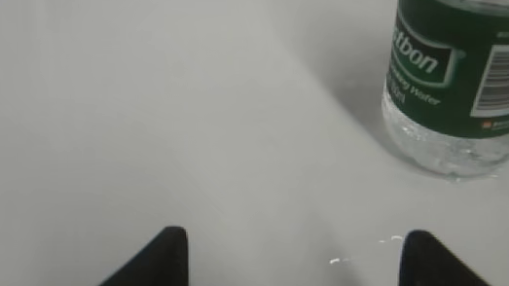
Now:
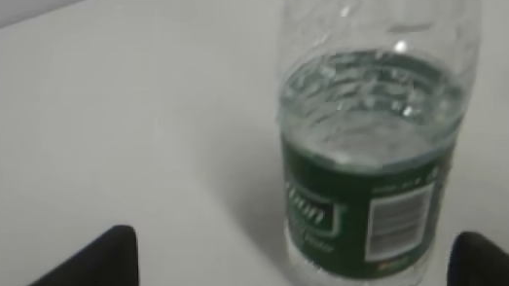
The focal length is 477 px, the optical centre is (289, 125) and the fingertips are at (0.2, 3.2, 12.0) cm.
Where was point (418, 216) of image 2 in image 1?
out of view
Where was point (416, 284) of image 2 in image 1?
out of view
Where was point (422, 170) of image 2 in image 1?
out of view
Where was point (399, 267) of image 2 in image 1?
[502, 129]
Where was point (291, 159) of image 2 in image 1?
[409, 6]
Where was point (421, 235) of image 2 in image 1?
out of view
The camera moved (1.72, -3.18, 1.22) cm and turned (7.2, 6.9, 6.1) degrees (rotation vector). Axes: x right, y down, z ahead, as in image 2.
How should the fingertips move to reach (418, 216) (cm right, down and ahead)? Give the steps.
Same point in image 1: out of view, so can't triangulate
Estimated depth ≈ 14.7 cm
Right of the camera = (x − centre x) × depth ÷ focal length = (418 − 289) × 14.7 ÷ 477 = 4.0 cm
Down from the camera = (y − centre y) × depth ÷ focal length = (216 − 125) × 14.7 ÷ 477 = 2.8 cm
From the fingertips = (right, down, depth) − fingertips = (4.0, 2.8, 14.7) − (0.2, 3.2, 12.0) = (3.8, -0.4, 2.7) cm
Between the fingers? no
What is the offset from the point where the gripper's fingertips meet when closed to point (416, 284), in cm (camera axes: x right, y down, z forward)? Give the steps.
Same point in image 1: out of view, so can't triangulate
Estimated depth ≈ 18.4 cm
Right of the camera = (x − centre x) × depth ÷ focal length = (416 − 289) × 18.4 ÷ 477 = 4.9 cm
Down from the camera = (y − centre y) × depth ÷ focal length = (284 − 125) × 18.4 ÷ 477 = 6.1 cm
From the fingertips = (right, down, depth) − fingertips = (4.9, 6.1, 18.4) − (0.2, 3.2, 12.0) = (4.7, 2.9, 6.4) cm
Between the fingers? no
